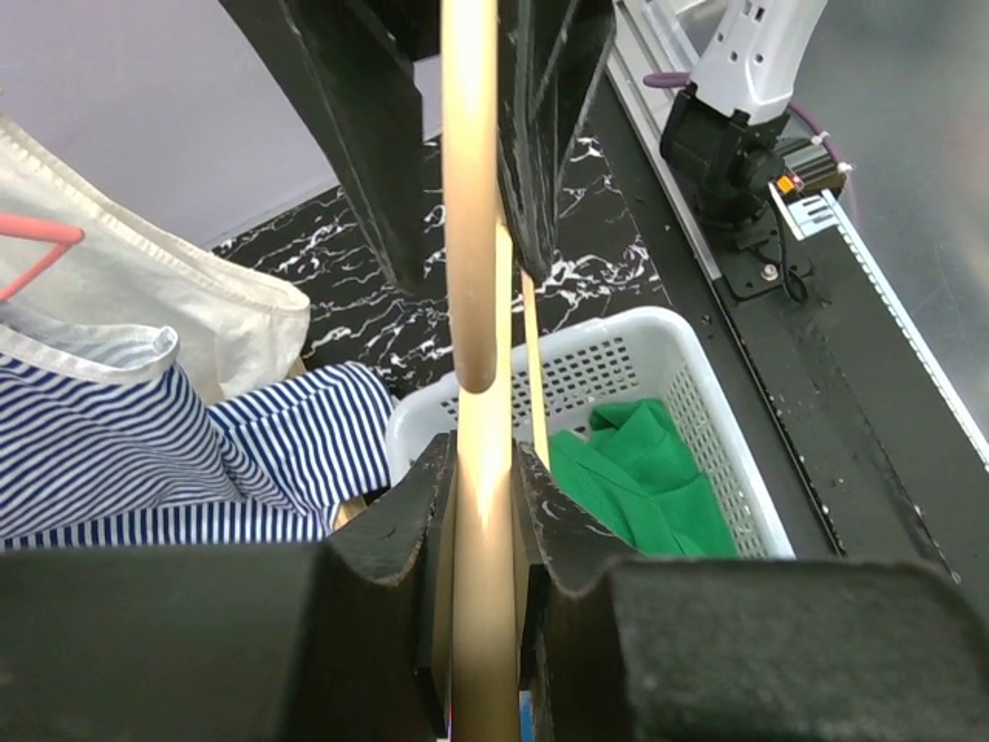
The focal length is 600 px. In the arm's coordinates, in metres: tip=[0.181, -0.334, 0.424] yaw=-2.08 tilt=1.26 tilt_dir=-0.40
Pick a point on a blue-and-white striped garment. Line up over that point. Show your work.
Blue-and-white striped garment: at (115, 456)
Spot straight below the gripper: (489, 454)
Gap right in the picture ≈ -0.342 m
Gap up in the picture ≈ 0.063 m
Picture right, in the arm's axes = (cos(yaw), sin(yaw)) = (cos(-2.08), sin(-2.08)) = (-0.487, -0.873)
Picture up, in the arm's axes = (-sin(yaw), cos(yaw)) = (0.873, -0.487)
Move = gap right × picture right + gap up × picture up = -0.342 × (-0.487, -0.873) + 0.063 × (0.873, -0.487) = (0.222, 0.268) m
Goal = tip + move = (0.181, -0.334) + (0.222, 0.268) = (0.403, -0.066) m
Distance to move = √(0.222² + 0.268²) = 0.348 m
Lined up before the move (within 0.02 m)? 0.348 ≥ 0.02, so no
